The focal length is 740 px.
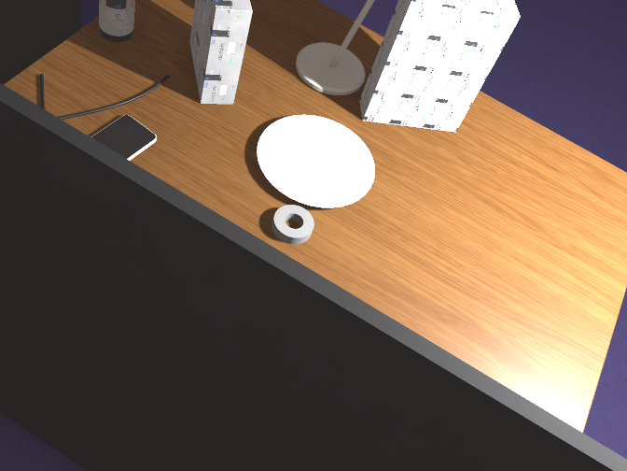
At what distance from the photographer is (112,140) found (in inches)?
49.86

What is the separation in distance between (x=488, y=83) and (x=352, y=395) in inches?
82.44

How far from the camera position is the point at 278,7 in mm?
1595

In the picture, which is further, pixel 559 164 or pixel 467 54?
pixel 559 164

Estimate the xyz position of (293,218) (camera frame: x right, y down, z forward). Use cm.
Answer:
(-3.4, -2.9, 126.4)

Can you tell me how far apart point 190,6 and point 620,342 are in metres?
1.535

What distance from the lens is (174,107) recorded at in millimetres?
1356

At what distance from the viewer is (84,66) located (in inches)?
53.58

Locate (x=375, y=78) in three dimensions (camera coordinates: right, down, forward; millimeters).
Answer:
(116, -295, 1390)

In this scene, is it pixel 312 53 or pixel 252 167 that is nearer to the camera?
pixel 252 167

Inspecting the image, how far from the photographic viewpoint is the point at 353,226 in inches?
50.88

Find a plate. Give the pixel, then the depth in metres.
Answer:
(315, 161), 1.356 metres

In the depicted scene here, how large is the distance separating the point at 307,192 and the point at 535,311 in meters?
0.446

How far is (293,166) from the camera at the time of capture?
4.379 feet

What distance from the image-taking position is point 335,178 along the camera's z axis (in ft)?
4.407

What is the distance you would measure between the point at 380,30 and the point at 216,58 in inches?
62.55

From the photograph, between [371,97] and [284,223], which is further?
[371,97]

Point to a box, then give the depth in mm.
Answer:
(219, 47), 1274 mm

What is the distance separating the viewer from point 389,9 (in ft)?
9.339
